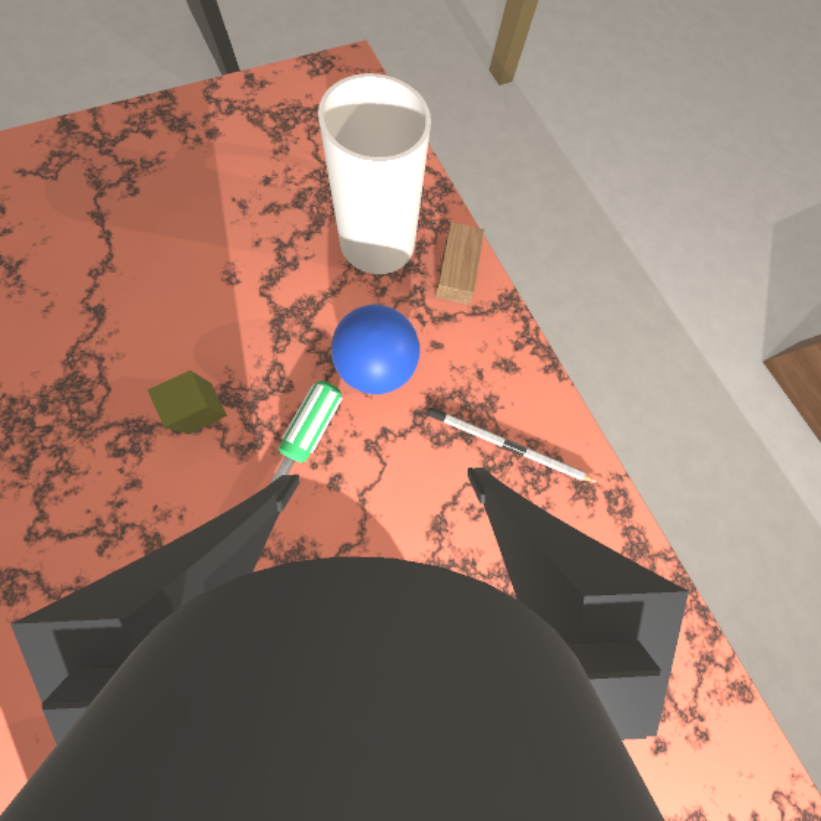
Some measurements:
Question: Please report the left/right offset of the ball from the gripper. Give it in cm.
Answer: left by 0.8 cm

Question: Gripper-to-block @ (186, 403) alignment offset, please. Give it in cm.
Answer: left by 14.3 cm, then up by 0.6 cm

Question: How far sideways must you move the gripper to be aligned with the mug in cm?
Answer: left by 0.7 cm

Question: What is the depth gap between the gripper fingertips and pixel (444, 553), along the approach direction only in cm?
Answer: 9.2 cm

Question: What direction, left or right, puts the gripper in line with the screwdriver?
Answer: left

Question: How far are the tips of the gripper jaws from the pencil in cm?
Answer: 16.2 cm

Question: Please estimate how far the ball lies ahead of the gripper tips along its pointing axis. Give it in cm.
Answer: 9.7 cm

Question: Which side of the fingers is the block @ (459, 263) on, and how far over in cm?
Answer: right by 6.1 cm

